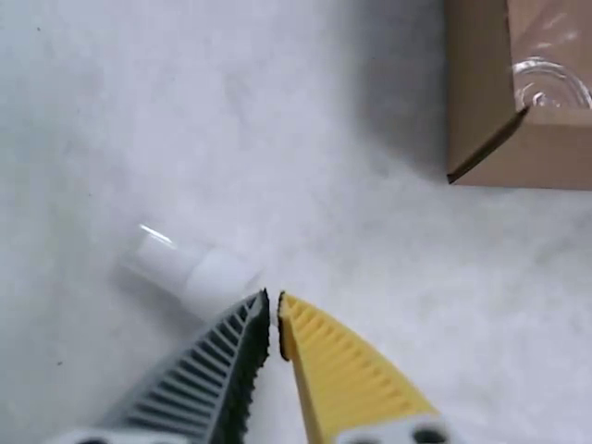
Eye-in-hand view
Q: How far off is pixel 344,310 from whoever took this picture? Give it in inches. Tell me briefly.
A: Pixel 344,310 lies at roughly 5.8in from the camera.
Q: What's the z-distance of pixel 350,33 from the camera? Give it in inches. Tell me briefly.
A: Looking through the camera, pixel 350,33 is about 6.4in away.
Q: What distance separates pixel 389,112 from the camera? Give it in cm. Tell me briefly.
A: Along the camera's viewing axis, pixel 389,112 is 15.9cm out.
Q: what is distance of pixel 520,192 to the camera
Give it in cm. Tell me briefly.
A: Pixel 520,192 sits 15.2cm from the camera.
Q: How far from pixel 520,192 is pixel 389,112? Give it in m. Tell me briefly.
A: The real-world distance between pixel 389,112 and pixel 520,192 is approximately 0.056m.
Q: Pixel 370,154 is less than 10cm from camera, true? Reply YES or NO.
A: NO
